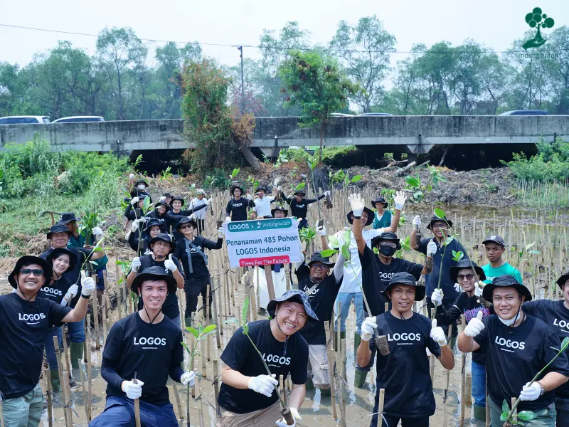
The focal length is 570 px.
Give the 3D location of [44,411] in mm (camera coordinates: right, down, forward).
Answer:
(-2270, 1873, 5363)

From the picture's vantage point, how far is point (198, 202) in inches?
427

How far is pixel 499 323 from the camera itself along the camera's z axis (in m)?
3.80

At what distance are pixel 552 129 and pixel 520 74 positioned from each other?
2792 cm

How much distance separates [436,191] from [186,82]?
933 centimetres

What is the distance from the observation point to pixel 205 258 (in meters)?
7.16

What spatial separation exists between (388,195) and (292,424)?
9.44 meters

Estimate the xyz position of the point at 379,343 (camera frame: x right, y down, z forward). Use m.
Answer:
(0.60, 0.82, 3.60)

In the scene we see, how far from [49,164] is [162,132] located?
471 centimetres

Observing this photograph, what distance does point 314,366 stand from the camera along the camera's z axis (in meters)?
5.31

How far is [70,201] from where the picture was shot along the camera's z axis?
15.1m

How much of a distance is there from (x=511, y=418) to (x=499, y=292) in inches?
30.8

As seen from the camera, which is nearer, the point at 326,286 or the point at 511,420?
the point at 511,420

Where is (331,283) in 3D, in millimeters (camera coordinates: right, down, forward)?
(435, 654, 5293)

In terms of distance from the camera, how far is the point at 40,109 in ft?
145

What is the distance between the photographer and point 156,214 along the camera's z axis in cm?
905

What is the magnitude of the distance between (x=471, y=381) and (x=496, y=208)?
13.2 m

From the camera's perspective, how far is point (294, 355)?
3.59 meters

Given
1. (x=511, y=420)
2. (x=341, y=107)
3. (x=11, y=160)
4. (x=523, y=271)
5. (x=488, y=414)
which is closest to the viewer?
(x=511, y=420)

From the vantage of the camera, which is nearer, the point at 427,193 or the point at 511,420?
the point at 511,420

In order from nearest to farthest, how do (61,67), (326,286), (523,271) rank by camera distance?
1. (326,286)
2. (523,271)
3. (61,67)

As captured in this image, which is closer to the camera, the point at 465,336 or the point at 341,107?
the point at 465,336

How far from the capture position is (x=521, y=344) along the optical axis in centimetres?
364
